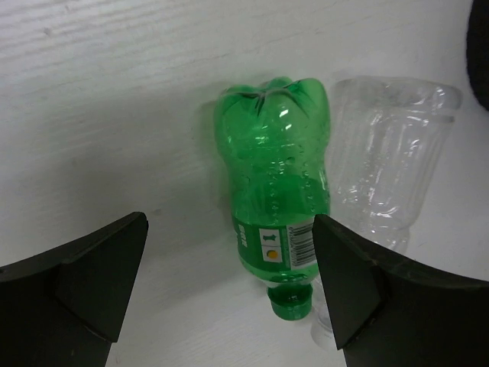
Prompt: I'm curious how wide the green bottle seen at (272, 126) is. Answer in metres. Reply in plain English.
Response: The green bottle seen at (272, 126) is roughly 0.05 m across.

